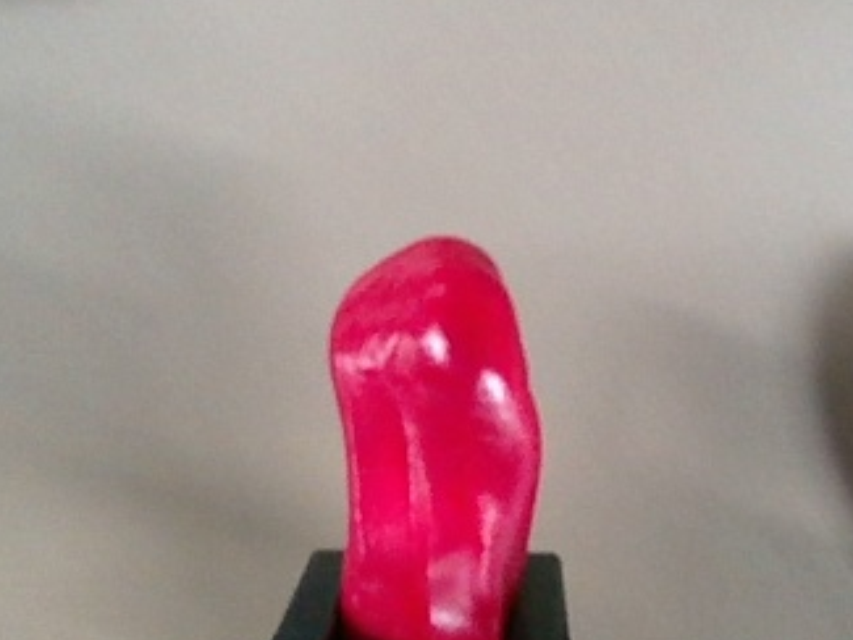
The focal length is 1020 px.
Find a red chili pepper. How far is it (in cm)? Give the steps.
Pixel: (426, 347)
Opposite edges: (344, 561), (522, 564)
Span in pixels = √((522 − 344)² + (564 − 561)²) = 178 px
Actual span ≈ 2.3 cm
Distance = focal length × actual span / span in pixels = 1020 × 2.3 / 178 = 13.2 cm
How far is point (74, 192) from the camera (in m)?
0.257
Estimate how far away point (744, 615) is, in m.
0.275
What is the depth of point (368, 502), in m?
0.127
